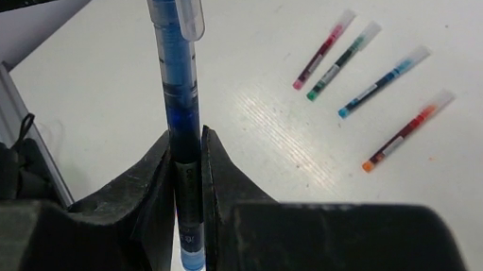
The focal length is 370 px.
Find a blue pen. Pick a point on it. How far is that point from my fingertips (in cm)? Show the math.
Where the fingertips would meet: at (189, 137), depth ≈ 14.9 cm
Blue pen: at (419, 55), depth ≈ 48.0 cm
Ahead = object depth - fingertip depth = 48.0 - 14.9 = 33.1 cm
Right of the fingertips ≈ 28.7 cm
Down from the fingertips ≈ -6.6 cm
Distance = √(ahead² + right² + down²) = √(33.1² + 28.7² + (-6.6)²) = 44.3 cm
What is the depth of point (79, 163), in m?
0.584
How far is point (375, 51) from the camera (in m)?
0.502
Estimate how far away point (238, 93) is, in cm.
54.3
